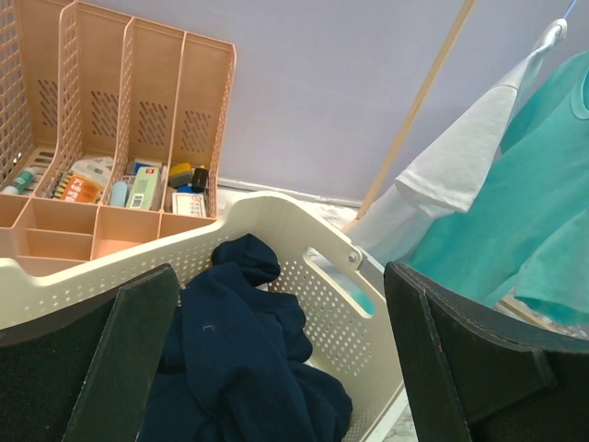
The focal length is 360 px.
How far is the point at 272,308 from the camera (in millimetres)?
417

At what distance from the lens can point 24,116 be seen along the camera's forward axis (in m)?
0.60

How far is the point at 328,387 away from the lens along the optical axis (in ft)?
1.34

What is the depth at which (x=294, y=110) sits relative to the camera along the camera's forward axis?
28.74 inches

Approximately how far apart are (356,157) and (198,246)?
1.693 feet

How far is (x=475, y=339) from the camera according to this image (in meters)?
0.07

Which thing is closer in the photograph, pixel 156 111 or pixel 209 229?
pixel 209 229

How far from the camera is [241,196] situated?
1.378 feet

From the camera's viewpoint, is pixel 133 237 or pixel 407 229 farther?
pixel 133 237

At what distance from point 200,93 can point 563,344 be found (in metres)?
0.69

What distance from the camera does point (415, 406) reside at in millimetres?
113

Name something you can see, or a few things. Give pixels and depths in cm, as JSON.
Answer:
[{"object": "crumpled navy garment", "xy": [239, 350], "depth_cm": 32.7}, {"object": "white perforated basket", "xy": [304, 230], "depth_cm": 44.4}]

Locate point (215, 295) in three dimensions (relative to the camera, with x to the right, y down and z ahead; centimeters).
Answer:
(-8.5, 7.2, 37.5)

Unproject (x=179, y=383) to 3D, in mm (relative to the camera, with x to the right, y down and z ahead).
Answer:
(-112, 150, 341)

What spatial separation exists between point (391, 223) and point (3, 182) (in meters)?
0.58

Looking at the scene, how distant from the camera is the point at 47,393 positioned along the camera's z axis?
2.79 inches

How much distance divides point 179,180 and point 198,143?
0.09m

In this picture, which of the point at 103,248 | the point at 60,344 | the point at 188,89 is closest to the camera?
the point at 60,344
